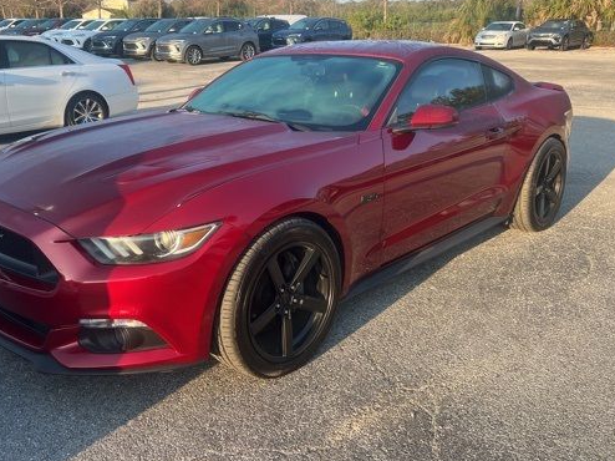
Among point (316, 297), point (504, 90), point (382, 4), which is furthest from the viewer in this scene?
point (382, 4)

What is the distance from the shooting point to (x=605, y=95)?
47.0ft

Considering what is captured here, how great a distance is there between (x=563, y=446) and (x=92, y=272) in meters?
2.03

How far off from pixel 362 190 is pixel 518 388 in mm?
1205

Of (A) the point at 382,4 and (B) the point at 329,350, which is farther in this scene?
(A) the point at 382,4

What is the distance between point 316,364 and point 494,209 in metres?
2.11

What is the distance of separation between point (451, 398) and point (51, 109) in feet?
24.3

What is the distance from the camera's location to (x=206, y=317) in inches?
105

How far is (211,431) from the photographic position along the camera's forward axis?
2.65 m

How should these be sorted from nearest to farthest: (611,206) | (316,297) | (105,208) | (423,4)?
(105,208)
(316,297)
(611,206)
(423,4)

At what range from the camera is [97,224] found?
249 centimetres

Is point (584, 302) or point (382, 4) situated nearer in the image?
point (584, 302)

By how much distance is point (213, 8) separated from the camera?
4949 centimetres

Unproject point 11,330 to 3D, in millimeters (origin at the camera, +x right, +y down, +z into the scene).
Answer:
(-1314, 446, 2739)

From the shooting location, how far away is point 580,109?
39.4 ft

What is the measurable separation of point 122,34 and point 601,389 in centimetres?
2752

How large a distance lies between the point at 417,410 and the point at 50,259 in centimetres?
171

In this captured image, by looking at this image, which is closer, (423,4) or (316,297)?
(316,297)

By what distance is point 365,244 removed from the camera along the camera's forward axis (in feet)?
11.1

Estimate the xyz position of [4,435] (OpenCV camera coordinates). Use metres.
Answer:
(-1.26, 0.85, 2.57)

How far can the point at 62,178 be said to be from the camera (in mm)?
2813

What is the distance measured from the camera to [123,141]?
3.33 m

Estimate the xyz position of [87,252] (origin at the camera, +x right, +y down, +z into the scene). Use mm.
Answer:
(-880, 87, 2476)
